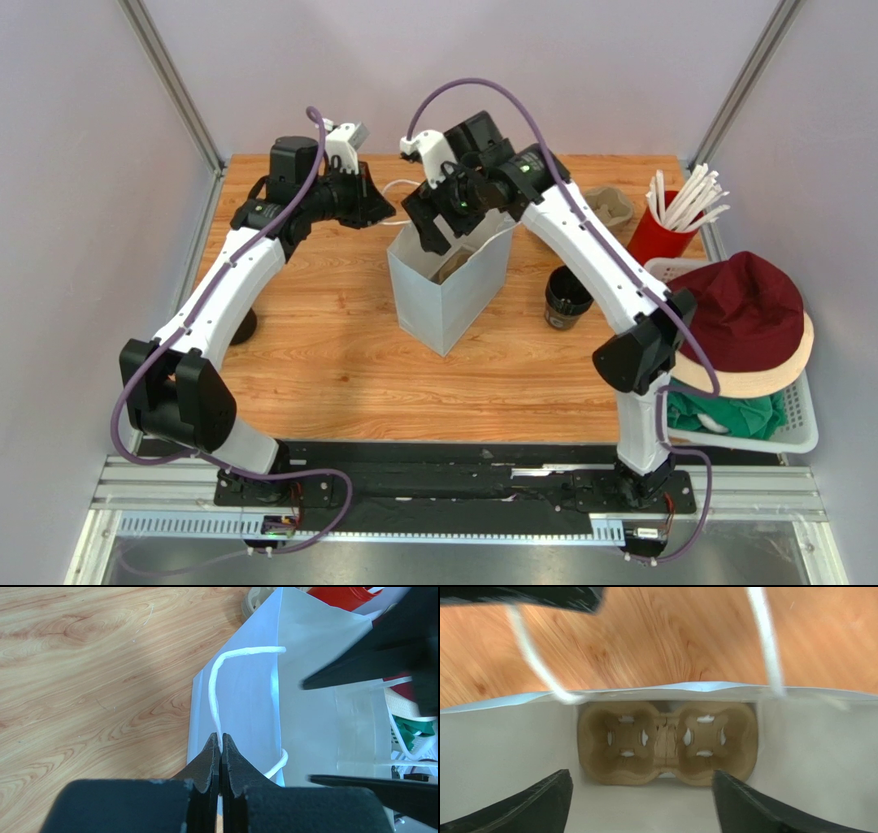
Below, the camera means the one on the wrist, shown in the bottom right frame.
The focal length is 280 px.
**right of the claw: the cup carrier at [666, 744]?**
yep

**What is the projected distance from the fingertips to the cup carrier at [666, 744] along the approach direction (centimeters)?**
14.3 cm

